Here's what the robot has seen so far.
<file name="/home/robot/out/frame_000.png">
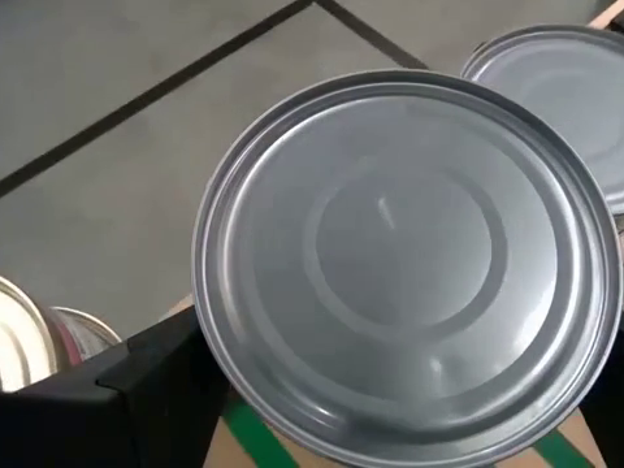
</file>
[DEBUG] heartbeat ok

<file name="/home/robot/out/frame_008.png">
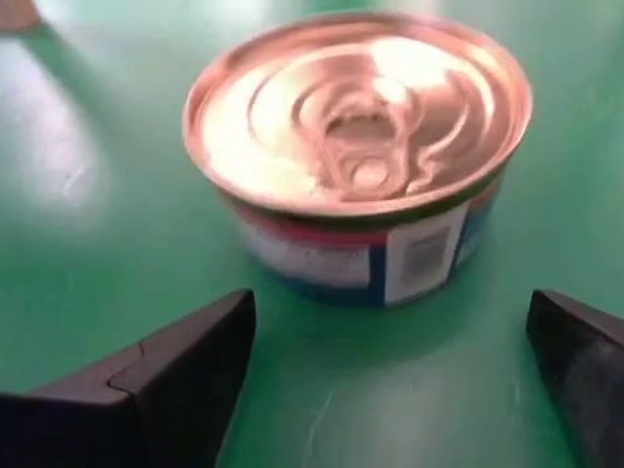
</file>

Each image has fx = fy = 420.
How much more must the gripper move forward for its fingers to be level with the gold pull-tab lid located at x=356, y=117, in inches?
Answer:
0.5
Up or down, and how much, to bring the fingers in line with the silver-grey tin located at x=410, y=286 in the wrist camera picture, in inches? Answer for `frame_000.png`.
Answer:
up 0.7
